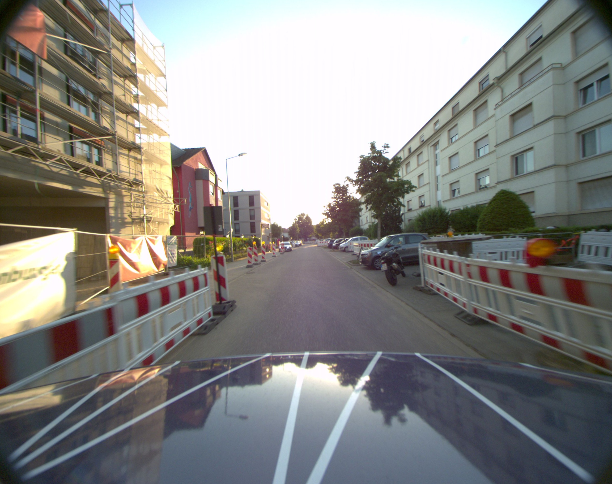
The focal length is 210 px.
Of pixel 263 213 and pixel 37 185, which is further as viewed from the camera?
pixel 263 213

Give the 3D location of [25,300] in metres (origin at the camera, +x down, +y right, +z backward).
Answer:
(0.92, -4.68, -3.57)

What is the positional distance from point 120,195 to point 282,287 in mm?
11485

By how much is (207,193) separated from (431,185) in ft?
93.3

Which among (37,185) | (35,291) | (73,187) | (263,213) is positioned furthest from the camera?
(263,213)

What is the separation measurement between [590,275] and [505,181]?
13483 mm

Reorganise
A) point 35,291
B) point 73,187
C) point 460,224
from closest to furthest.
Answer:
point 35,291
point 73,187
point 460,224

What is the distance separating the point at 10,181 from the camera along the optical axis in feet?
25.3

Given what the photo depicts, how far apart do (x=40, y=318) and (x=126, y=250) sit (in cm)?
492

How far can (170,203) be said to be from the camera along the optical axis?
14.5 meters

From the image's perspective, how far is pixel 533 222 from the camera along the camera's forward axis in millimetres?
12021

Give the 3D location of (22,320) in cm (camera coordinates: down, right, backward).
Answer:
(124, -465, -351)

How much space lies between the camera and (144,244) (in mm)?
9262

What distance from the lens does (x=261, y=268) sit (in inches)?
534

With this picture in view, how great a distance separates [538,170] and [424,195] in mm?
16143

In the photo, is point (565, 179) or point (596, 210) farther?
point (565, 179)

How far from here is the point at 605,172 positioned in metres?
11.6

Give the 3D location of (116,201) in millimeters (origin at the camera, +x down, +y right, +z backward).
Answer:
(-2377, -10531, -11852)

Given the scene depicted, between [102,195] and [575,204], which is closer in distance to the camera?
[102,195]

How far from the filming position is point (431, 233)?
19.3 meters

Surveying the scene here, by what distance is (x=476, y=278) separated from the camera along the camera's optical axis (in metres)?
3.32

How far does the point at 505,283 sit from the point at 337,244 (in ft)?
81.8

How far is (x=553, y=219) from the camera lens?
13.6 metres
